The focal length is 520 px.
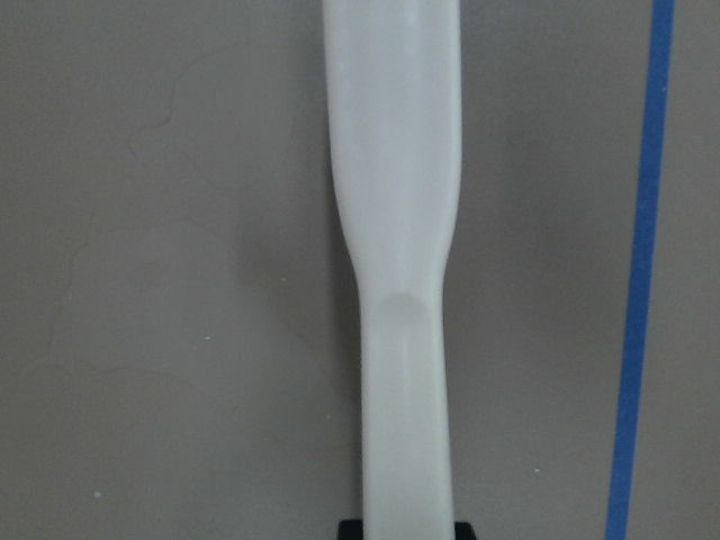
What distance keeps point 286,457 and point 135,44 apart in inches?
8.44

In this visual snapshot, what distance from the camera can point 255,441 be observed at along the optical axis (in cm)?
25.9

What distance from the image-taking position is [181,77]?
0.250 m

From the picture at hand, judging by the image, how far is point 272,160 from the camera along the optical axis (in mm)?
251

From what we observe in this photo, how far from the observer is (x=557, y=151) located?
0.246 metres

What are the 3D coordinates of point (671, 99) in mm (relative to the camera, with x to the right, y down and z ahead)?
(145, -79, 243)

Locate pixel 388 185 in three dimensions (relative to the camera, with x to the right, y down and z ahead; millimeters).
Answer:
(9, -27, 172)

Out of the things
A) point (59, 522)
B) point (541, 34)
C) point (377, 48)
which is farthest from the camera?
point (59, 522)

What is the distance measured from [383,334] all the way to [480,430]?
0.115 m

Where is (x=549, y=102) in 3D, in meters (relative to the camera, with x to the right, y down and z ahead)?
(0.089, -0.078, 0.245)

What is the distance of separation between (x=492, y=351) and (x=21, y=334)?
234 mm

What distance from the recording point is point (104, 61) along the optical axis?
0.251m

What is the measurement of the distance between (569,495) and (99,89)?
0.994 ft

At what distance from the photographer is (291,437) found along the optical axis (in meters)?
0.258

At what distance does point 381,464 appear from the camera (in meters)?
0.161

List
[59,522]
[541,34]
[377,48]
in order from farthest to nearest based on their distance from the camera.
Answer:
[59,522] → [541,34] → [377,48]

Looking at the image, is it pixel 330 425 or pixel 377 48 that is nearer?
pixel 377 48

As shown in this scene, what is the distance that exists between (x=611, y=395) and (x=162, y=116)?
0.256 meters

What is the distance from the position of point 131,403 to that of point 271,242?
10.8cm

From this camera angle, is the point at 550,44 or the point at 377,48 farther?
the point at 550,44

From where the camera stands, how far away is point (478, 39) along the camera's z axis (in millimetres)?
245

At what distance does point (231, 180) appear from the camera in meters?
0.252

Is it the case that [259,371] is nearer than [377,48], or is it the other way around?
[377,48]
